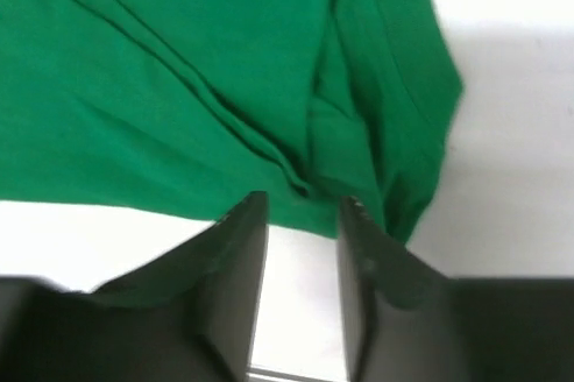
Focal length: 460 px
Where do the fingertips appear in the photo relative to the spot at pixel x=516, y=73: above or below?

below

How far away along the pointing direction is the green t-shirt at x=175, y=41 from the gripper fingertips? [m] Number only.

0.068

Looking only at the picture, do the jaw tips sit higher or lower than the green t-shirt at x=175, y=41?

lower

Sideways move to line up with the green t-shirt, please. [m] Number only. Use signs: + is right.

-0.051

